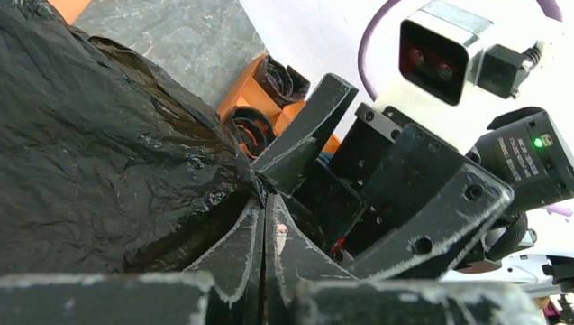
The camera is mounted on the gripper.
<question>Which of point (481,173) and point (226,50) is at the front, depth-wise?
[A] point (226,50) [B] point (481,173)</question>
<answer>[B] point (481,173)</answer>
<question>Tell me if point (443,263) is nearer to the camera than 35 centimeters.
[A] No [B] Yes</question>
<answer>[B] Yes</answer>
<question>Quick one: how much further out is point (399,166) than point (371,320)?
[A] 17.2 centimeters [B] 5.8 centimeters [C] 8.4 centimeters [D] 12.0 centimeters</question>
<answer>[A] 17.2 centimeters</answer>
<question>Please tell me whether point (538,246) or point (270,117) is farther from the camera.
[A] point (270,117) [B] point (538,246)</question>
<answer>[A] point (270,117)</answer>
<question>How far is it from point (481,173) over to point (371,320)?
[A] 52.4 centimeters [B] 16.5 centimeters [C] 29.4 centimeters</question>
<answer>[B] 16.5 centimeters</answer>
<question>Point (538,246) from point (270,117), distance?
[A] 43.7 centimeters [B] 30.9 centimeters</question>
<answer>[A] 43.7 centimeters</answer>
